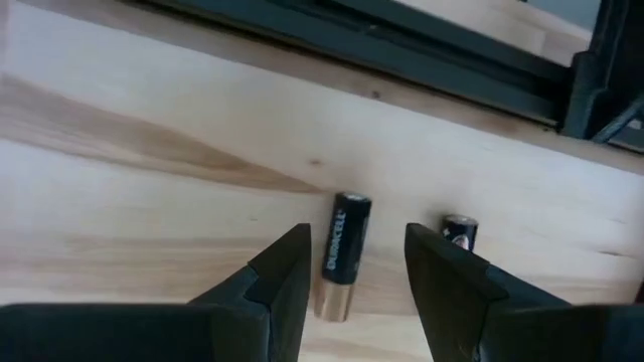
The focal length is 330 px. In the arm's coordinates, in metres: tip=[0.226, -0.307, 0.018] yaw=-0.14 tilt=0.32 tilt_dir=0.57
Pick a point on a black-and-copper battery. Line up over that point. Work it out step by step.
Black-and-copper battery: at (342, 251)
Spot straight below the gripper: (346, 227)
Gap right in the image ≈ -0.001 m
Gap up in the image ≈ -0.010 m
Image right, in the arm's axes = (cos(yaw), sin(yaw)) = (cos(-0.14), sin(-0.14)) = (0.990, -0.140)
Image up, in the arm's axes = (-sin(yaw), cos(yaw)) = (0.140, 0.990)
Move = gap right × image right + gap up × image up = -0.001 × (0.990, -0.140) + (-0.010) × (0.140, 0.990) = (-0.002, -0.010) m
Target = tip + move = (0.226, -0.307) + (-0.002, -0.010) = (0.224, -0.317) m
Length of the move = √((-0.002)² + (-0.010)²) = 0.010 m
Lined up already (within 0.02 m)? 0.010 < 0.02, so yes
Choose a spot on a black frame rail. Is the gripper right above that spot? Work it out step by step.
Black frame rail: at (434, 45)
Spot straight below the gripper: (346, 227)
Gap right in the image ≈ 0.028 m
Gap up in the image ≈ 0.065 m
Image right, in the arm's axes = (cos(yaw), sin(yaw)) = (cos(-0.14), sin(-0.14)) = (0.990, -0.140)
Image up, in the arm's axes = (-sin(yaw), cos(yaw)) = (0.140, 0.990)
Move = gap right × image right + gap up × image up = 0.028 × (0.990, -0.140) + 0.065 × (0.140, 0.990) = (0.037, 0.060) m
Target = tip + move = (0.226, -0.307) + (0.037, 0.060) = (0.263, -0.247) m
Length of the move = √(0.037² + 0.060²) = 0.070 m
Lined up (within 0.02 m)? 0.070 ≥ 0.02, so no
